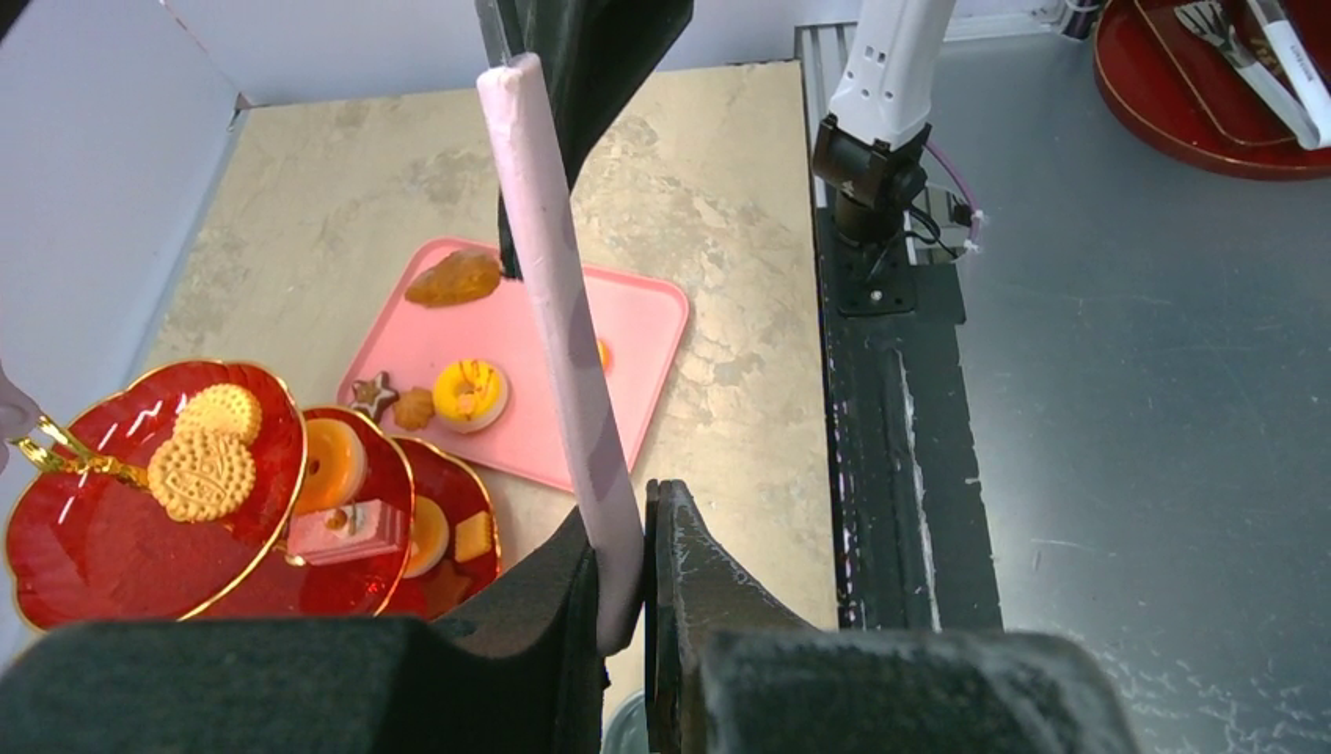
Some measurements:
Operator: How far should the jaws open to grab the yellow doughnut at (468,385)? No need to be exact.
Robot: ~7 cm
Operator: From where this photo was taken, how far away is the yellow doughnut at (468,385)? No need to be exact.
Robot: ~61 cm
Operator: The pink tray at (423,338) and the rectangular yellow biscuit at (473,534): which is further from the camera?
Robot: the pink tray
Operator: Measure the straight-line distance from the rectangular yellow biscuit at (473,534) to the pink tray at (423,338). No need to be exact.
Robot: ~22 cm
